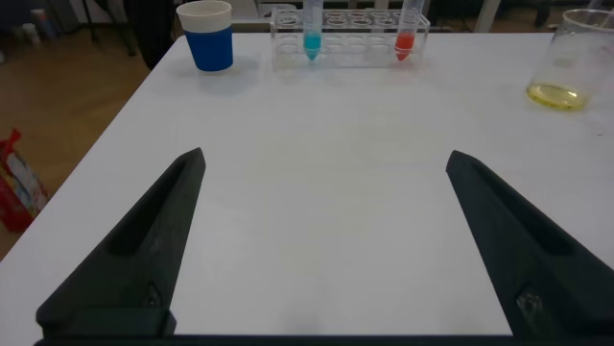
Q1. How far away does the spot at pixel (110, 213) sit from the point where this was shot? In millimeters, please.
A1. 285 mm

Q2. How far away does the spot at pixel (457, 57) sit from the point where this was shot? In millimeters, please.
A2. 539 mm

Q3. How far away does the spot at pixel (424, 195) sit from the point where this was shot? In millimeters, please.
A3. 303 mm

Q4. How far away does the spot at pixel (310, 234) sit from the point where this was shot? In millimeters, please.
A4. 270 mm

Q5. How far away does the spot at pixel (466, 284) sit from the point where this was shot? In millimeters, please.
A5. 237 mm

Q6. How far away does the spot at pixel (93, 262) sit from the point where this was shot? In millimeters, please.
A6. 78 mm

